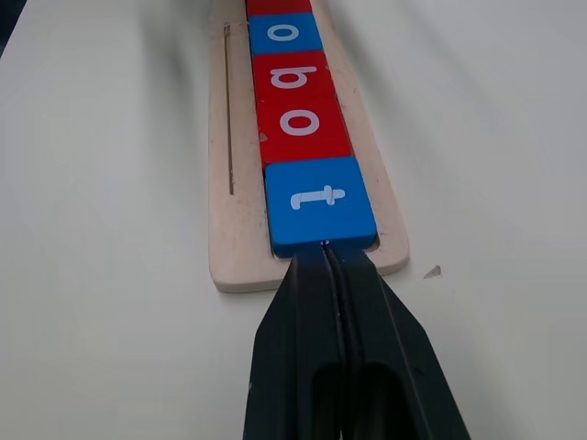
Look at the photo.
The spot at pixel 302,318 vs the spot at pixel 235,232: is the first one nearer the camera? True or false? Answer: true
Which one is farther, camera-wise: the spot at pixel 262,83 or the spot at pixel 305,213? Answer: spot at pixel 262,83
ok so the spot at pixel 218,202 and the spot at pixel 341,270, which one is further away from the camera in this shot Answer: spot at pixel 218,202
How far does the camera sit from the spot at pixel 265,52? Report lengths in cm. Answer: 17.5
